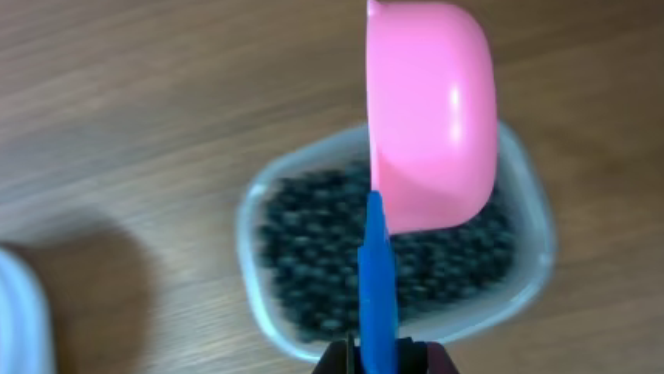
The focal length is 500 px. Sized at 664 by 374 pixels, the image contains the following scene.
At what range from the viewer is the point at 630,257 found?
292 mm

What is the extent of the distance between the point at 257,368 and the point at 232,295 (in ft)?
0.166

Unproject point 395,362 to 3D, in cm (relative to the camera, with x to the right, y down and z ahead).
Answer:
(1.0, 2.8, 8.0)

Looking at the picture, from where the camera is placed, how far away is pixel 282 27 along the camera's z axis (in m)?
0.387

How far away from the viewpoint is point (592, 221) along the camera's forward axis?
30.2 cm

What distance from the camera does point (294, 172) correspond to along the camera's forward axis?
285mm

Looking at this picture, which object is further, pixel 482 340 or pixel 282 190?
pixel 482 340

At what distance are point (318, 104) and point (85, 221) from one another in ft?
0.631

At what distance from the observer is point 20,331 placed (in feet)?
1.158

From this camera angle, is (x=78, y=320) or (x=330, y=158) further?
(x=78, y=320)

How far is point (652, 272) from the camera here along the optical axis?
0.941 ft

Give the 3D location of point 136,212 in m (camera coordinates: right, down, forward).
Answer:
(-0.140, 0.018, 0.382)

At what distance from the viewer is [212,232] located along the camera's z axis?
0.364m

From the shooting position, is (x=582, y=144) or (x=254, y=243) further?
(x=582, y=144)

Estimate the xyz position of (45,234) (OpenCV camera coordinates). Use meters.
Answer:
(-0.210, 0.035, 0.397)

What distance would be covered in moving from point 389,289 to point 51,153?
0.397m

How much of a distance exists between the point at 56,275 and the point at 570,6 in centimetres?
41.7

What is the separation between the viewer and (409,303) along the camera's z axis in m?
0.277

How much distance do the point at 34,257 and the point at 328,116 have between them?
0.791ft

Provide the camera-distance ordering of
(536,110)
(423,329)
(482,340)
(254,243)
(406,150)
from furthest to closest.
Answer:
(536,110)
(482,340)
(254,243)
(423,329)
(406,150)

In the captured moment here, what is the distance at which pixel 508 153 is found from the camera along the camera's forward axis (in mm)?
256

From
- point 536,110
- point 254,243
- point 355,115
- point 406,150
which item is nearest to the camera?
point 406,150

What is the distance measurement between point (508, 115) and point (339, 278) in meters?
0.163
